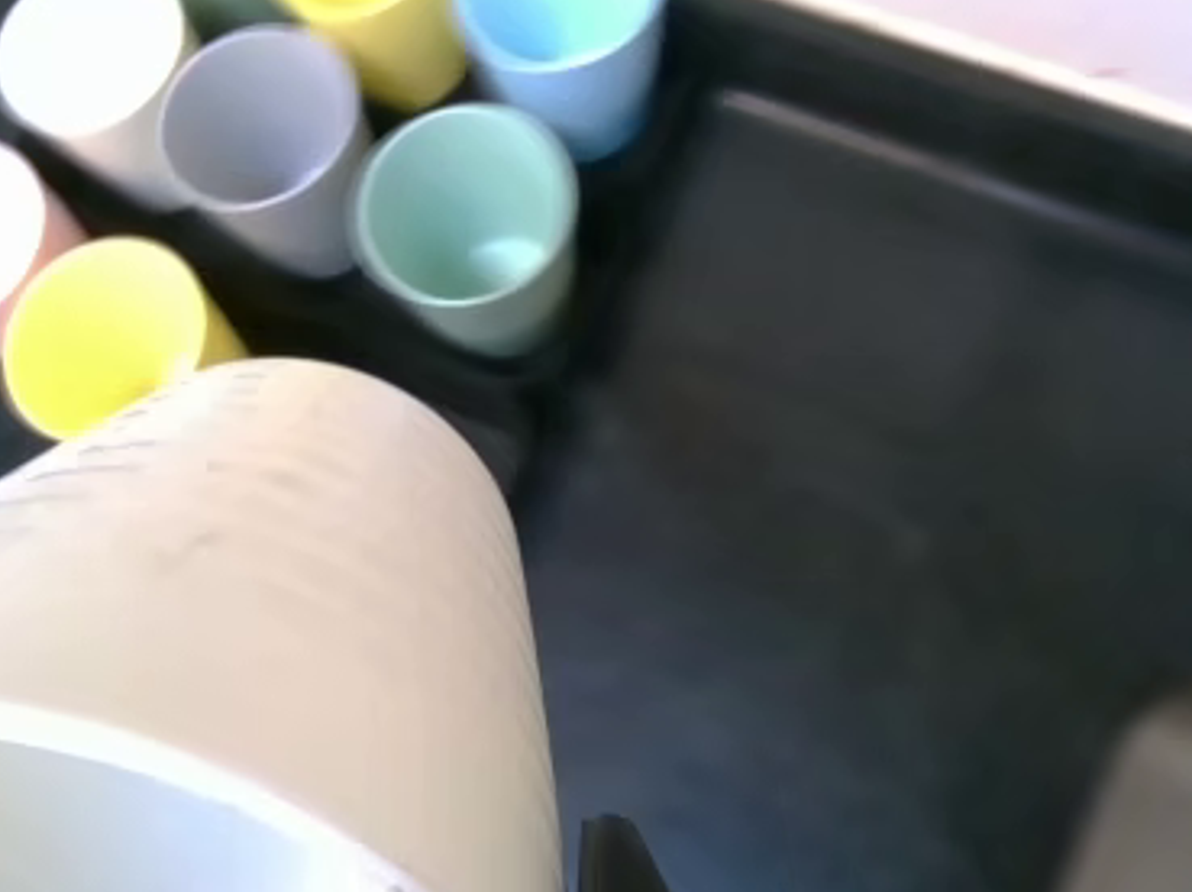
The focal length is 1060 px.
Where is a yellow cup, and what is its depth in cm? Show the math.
Location: (121, 328)
Edges: (5, 376), (197, 283)
Span in the image = sqrt((197 - 5)**2 + (376 - 283)**2) = 213 px
Real span ~ 7.2 cm
Depth = focal length * real span / span in the image = 1060 * 7.2 / 213 = 35.8 cm
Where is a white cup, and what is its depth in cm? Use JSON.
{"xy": [98, 40], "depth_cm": 40.0}
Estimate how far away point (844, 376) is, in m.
0.417
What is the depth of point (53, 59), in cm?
39.8
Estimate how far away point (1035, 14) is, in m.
0.379
